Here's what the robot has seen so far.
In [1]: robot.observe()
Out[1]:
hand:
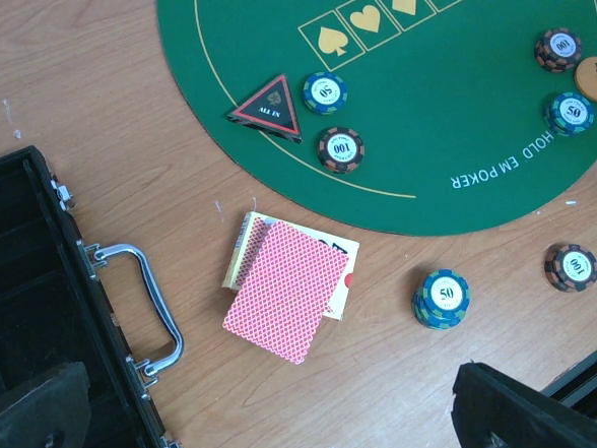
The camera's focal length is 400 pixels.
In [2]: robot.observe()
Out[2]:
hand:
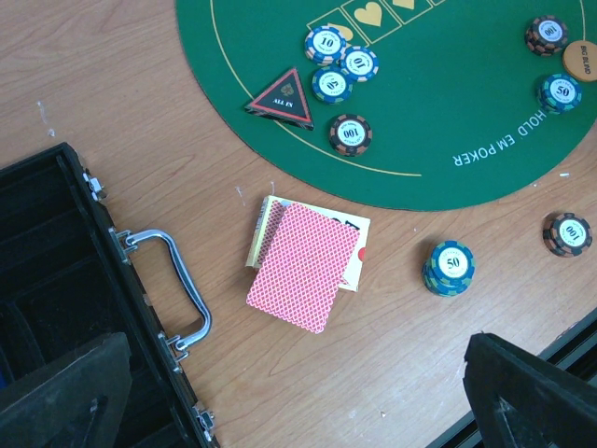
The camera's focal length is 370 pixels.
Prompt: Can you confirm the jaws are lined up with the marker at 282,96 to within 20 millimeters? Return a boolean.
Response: false

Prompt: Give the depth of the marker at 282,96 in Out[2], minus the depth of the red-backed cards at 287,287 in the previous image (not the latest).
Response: 52 millimeters

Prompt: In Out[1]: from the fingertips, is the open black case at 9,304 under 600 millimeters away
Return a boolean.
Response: true

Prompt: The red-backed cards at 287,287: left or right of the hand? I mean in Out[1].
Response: right

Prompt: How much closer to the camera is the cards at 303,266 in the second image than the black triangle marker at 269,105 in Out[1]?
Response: 55 millimeters

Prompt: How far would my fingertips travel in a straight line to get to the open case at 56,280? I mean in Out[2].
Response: 281 millimeters

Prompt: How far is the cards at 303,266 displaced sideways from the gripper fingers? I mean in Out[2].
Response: 5 millimeters right

